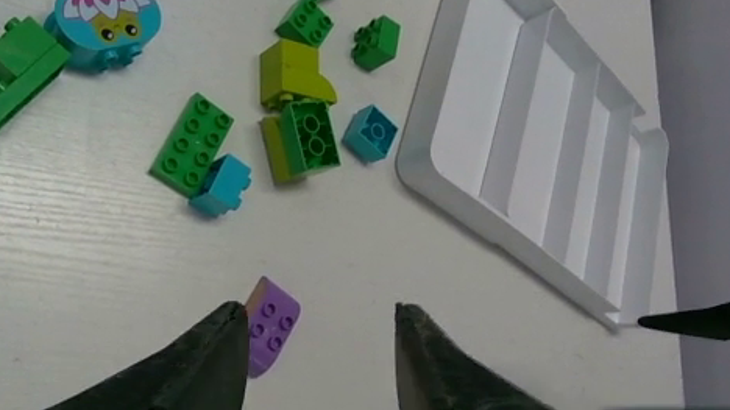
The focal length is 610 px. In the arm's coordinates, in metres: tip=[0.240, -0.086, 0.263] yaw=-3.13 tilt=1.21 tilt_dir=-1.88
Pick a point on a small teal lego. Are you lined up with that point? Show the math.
Small teal lego: pixel (370, 136)
Spot straight below the gripper: (45, 347)
Gap right in the image ~ 0.213 m
Gap up in the image ~ 0.171 m
Image right, in the arm's axes = (cos(yaw), sin(yaw)) = (cos(-3.13), sin(-3.13)) = (-1.000, -0.012)
Image up, in the arm's axes = (-sin(yaw), cos(yaw)) = (0.012, -1.000)
Move = gap right * image right + gap up * image up = 0.213 * (-1.000, -0.012) + 0.171 * (0.012, -1.000) = (-0.211, -0.174) m
Goal = tip + move = (0.240, -0.086) + (-0.211, -0.174) = (0.029, -0.260) m
Length of the move = sqrt((-0.211)**2 + (-0.174)**2) = 0.273 m
Lined up (within 0.02 m)? 0.273 >= 0.02, so no
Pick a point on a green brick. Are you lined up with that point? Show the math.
Green brick: pixel (308, 24)
Spot straight below the gripper: (45, 347)
Gap right in the image ~ 0.151 m
Gap up in the image ~ 0.243 m
Image right, in the arm's axes = (cos(yaw), sin(yaw)) = (cos(-3.13), sin(-3.13)) = (-1.000, -0.012)
Image up, in the arm's axes = (-sin(yaw), cos(yaw)) = (0.012, -1.000)
Move = gap right * image right + gap up * image up = 0.151 * (-1.000, -0.012) + 0.243 * (0.012, -1.000) = (-0.148, -0.245) m
Goal = tip + move = (0.240, -0.086) + (-0.148, -0.245) = (0.092, -0.331) m
Length of the move = sqrt((-0.148)**2 + (-0.245)**2) = 0.286 m
Lined up (within 0.02 m)? 0.286 >= 0.02, so no
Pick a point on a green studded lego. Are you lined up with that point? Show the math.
Green studded lego: pixel (376, 39)
Spot straight below the gripper: (45, 347)
Gap right in the image ~ 0.210 m
Gap up in the image ~ 0.248 m
Image right, in the arm's axes = (cos(yaw), sin(yaw)) = (cos(-3.13), sin(-3.13)) = (-1.000, -0.012)
Image up, in the arm's axes = (-sin(yaw), cos(yaw)) = (0.012, -1.000)
Move = gap right * image right + gap up * image up = 0.210 * (-1.000, -0.012) + 0.248 * (0.012, -1.000) = (-0.207, -0.251) m
Goal = tip + move = (0.240, -0.086) + (-0.207, -0.251) = (0.033, -0.337) m
Length of the move = sqrt((-0.207)**2 + (-0.251)**2) = 0.325 m
Lined up (within 0.02 m)? 0.325 >= 0.02, so no
